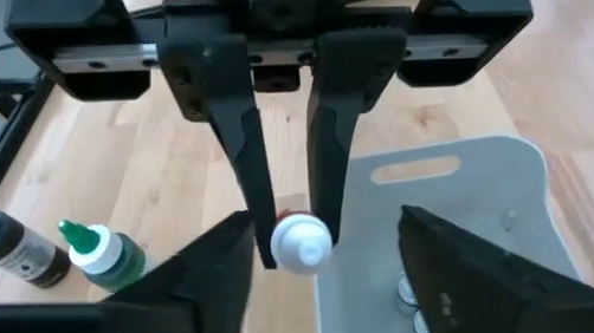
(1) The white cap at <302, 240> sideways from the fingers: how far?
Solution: Left: 0.6 centimeters.
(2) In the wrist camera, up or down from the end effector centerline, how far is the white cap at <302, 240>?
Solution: Down: 0.5 centimeters.
